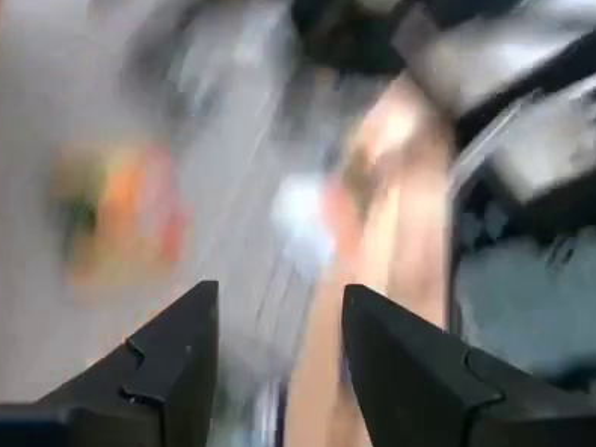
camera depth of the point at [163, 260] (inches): 10.5
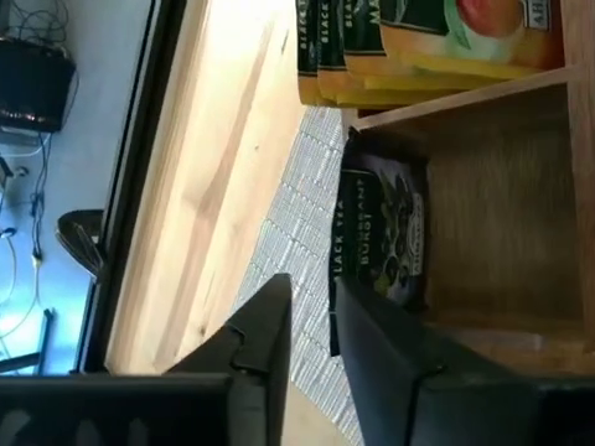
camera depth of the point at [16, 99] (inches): 92.8
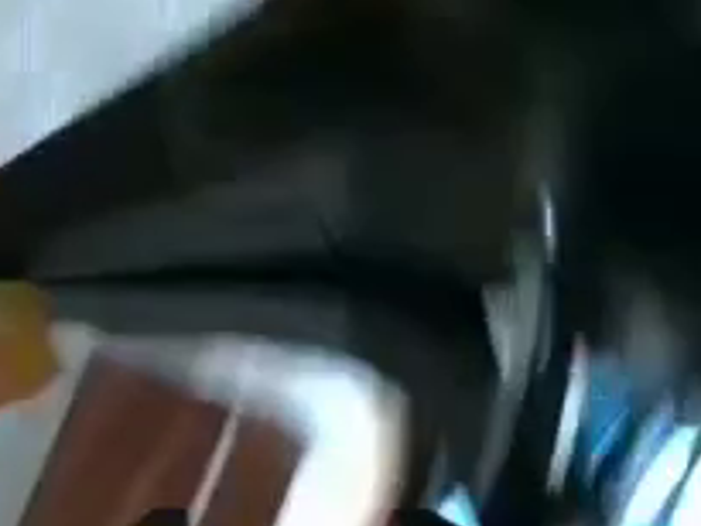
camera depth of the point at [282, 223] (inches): 5.3
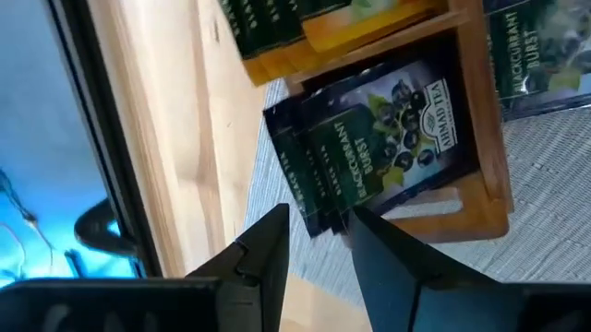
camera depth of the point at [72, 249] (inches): 100.6
